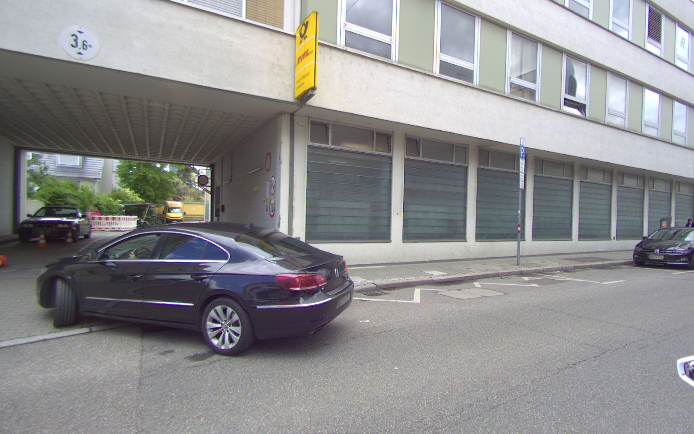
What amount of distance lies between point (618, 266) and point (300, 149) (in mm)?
11308

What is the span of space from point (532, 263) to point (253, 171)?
9511 mm

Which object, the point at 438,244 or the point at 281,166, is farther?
the point at 438,244

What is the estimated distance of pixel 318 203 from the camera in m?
10.3

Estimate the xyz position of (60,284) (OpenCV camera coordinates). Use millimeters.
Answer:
(-3855, 831, 4737)

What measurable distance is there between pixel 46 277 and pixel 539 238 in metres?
16.1

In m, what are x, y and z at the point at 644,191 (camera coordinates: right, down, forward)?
(16.51, -1.53, 19.92)

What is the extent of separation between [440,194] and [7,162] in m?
18.2

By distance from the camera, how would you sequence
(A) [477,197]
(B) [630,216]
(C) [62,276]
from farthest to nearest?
(B) [630,216] > (A) [477,197] > (C) [62,276]

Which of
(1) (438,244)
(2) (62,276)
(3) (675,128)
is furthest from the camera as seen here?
(3) (675,128)

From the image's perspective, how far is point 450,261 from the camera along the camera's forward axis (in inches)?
443

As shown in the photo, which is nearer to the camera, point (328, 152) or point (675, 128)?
point (328, 152)

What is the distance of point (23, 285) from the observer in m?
6.59

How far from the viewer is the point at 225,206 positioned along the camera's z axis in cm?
1634

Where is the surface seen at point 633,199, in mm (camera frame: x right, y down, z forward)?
(15339, -1048, 19261)

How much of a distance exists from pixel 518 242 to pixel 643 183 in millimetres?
11087

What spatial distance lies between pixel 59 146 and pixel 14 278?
12.6 meters

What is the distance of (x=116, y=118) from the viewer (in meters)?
10.9

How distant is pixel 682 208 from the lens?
22537 millimetres

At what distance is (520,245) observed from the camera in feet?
47.9

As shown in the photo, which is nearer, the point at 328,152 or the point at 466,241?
the point at 328,152

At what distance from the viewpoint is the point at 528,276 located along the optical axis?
974 centimetres

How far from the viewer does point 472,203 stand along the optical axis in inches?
519
